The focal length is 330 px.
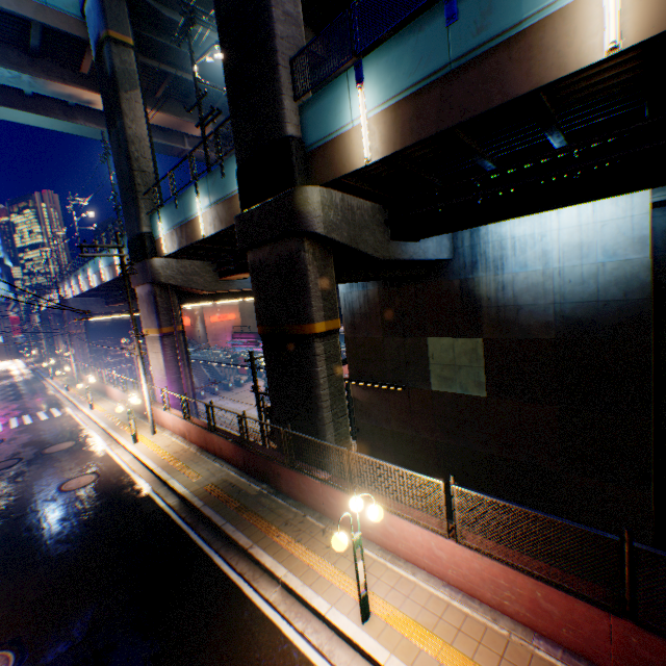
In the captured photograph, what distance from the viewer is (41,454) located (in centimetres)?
1650

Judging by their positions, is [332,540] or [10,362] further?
[10,362]

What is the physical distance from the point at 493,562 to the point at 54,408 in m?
31.0

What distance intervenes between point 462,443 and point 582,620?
44.5 ft

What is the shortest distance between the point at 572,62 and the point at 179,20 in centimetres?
2521

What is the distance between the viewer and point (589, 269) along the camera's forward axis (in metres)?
13.1

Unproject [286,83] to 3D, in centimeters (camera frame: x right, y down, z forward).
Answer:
(-140, -756, 1010)

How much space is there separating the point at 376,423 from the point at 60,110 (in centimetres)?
3633

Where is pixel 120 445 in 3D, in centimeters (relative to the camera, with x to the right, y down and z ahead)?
(-1044, 554, 1634)

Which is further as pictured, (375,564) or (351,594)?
(375,564)

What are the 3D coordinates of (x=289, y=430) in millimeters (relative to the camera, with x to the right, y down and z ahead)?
(-1233, 2778, 9508)

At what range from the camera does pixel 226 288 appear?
22969 mm

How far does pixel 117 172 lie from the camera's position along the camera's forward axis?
21.1m

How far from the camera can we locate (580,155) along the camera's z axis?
28.2 ft

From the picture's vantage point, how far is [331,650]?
5840mm

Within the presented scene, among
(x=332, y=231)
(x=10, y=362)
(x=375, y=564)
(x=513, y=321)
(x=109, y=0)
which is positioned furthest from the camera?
(x=10, y=362)

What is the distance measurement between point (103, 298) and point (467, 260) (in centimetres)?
4635

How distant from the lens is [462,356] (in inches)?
680

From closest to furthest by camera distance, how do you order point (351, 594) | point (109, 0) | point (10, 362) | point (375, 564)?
point (351, 594)
point (375, 564)
point (109, 0)
point (10, 362)

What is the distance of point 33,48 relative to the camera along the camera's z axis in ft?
72.7

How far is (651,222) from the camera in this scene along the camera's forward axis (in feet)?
43.4

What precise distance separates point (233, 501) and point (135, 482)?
500 centimetres

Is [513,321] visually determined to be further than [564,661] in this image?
Yes
